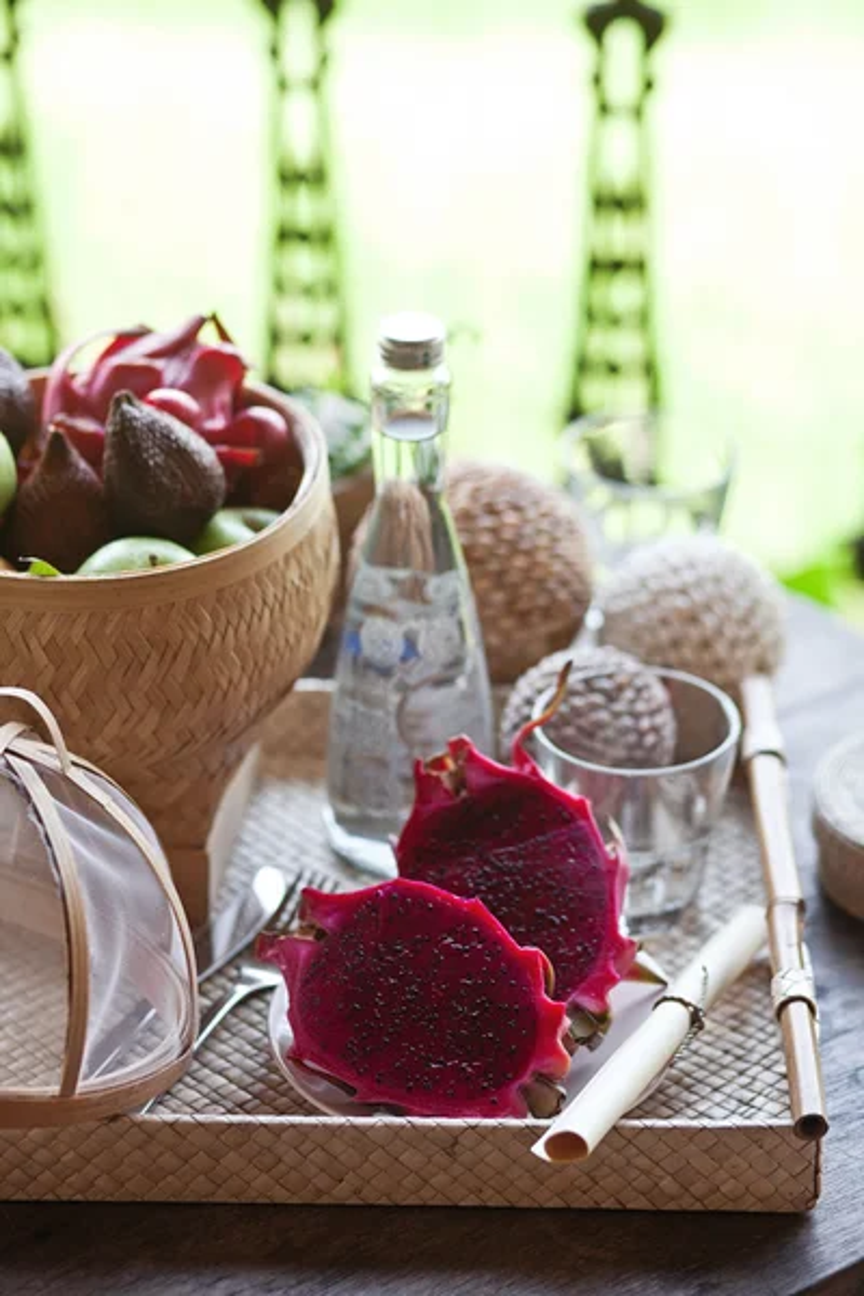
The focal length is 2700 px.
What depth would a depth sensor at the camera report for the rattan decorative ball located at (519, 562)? roughly 47.2 inches
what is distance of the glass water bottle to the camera roughly 43.6 inches
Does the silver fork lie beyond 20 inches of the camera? yes
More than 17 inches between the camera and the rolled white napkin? yes
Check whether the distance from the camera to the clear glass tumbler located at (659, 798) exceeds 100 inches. no
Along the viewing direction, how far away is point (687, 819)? roughly 43.0 inches
